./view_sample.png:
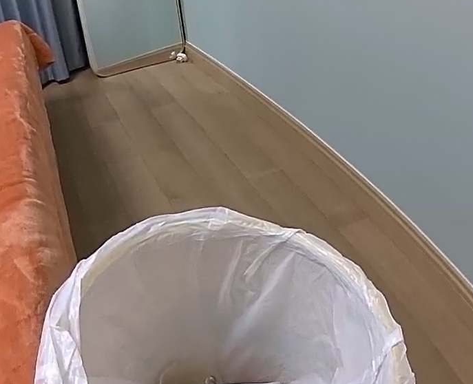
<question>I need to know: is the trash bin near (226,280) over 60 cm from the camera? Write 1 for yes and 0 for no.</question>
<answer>0</answer>
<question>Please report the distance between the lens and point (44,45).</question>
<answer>147.2 cm</answer>
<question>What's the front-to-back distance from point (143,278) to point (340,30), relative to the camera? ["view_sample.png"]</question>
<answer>73.3 cm</answer>
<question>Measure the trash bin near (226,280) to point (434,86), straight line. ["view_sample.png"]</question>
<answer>72.1 cm</answer>
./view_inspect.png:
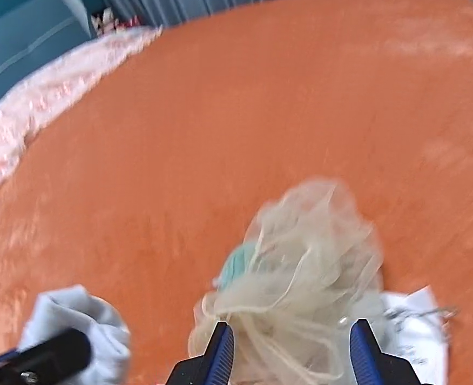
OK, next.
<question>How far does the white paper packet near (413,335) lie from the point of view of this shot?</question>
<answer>18.3 cm</answer>
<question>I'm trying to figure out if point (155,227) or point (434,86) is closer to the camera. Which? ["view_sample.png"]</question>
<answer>point (155,227)</answer>
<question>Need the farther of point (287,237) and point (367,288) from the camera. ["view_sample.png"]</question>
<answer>point (287,237)</answer>
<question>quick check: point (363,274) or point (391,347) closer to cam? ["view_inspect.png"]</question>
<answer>point (391,347)</answer>
